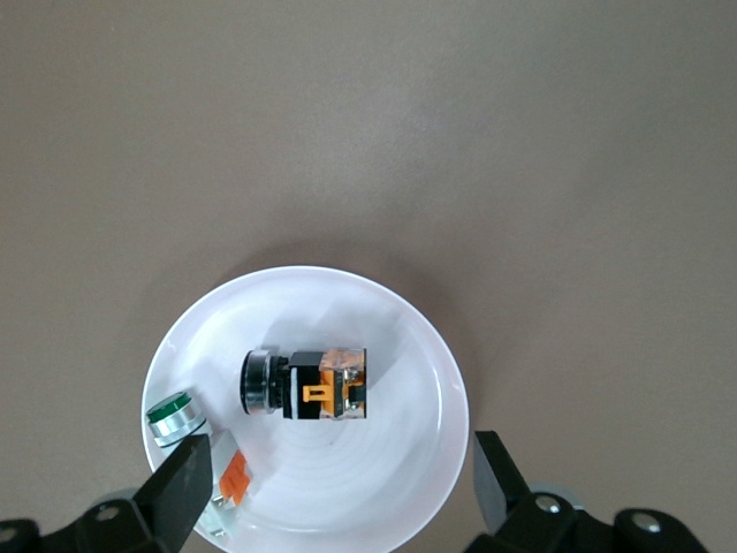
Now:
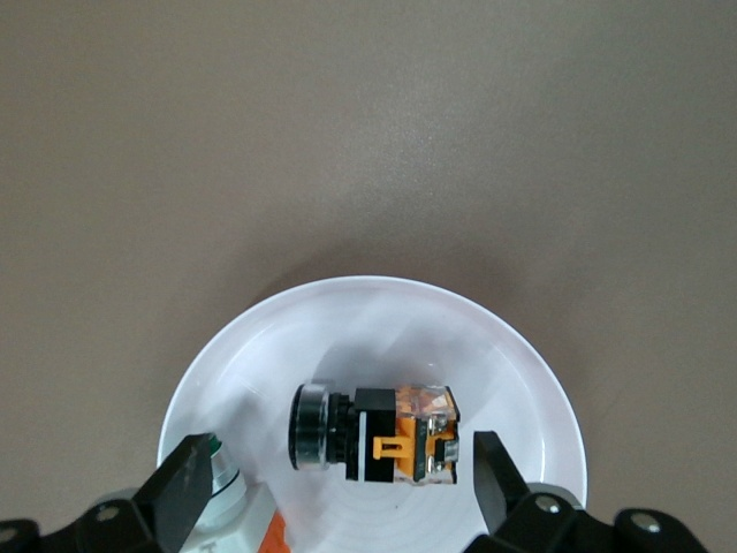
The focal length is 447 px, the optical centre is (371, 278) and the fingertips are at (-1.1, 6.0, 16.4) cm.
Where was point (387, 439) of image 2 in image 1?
[313, 387]
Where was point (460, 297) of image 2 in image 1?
[371, 282]
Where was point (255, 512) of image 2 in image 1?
[219, 450]
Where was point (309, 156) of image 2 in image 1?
[250, 172]
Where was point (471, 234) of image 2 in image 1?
[380, 231]
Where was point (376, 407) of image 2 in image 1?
[304, 364]
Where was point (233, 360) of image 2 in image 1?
[198, 333]
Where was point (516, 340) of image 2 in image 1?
[415, 315]
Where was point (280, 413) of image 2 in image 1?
[236, 373]
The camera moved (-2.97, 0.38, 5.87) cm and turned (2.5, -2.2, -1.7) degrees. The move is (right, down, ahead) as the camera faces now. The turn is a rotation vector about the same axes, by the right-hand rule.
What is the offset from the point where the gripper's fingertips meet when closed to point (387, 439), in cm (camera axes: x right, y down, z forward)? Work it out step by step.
Match in image 1: (313, 387)
Lens distortion: small
With the camera's turn undone = (313, 387) rotated by (-2.5, 2.2, 1.7) degrees = (326, 406)
Shift in x = 326 - 387 = -61 px
Pixels from centre = 326 - 371 = -45 px
Depth = (focal length × move right - pixels from centre × move ahead) / shift = (447 × (-2.97) - (-45) × 5.87) / (-61) = (-1327.59 - (-264.15)) / (-61) = -1063.44 / (-61) = 17.4 cm
Right of the camera = (x - centre x) × depth / focal length = (387 - 371) × 17.4 / 447 = 0.6 cm
Down from the camera = (y - centre y) × depth / focal length = (439 - 278) × 17.4 / 447 = 6.3 cm
Offset = (right, down, depth) - fingertips = (0.6, 6.3, 17.4) - (-1.1, 6.0, 16.4) = (1.7, 0.3, 1.0) cm
Would the fingertips close on that exact spot? maybe
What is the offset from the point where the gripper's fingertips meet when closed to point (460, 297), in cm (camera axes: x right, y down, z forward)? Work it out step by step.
Match in image 1: (371, 282)
Lens distortion: small
With the camera's turn undone = (371, 282) rotated by (-2.5, 2.2, 1.7) degrees = (388, 302)
Shift in x = 388 - 460 = -72 px
Pixels from centre = 388 - 371 = 17 px
Depth = (focal length × move right - pixels from centre × move ahead) / shift = (447 × (-2.97) - 17 × 5.87) / (-72) = (-1327.59 - 99.79) / (-72) = -1427.38 / (-72) = 19.8 cm
Right of the camera = (x - centre x) × depth / focal length = (460 - 371) × 19.8 / 447 = 3.9 cm
Down from the camera = (y - centre y) × depth / focal length = (297 - 278) × 19.8 / 447 = 0.8 cm
Offset = (right, down, depth) - fingertips = (3.9, 0.8, 19.8) - (-1.1, 6.0, 16.4) = (5.0, -5.2, 3.4) cm
Would the fingertips close on that exact spot? no
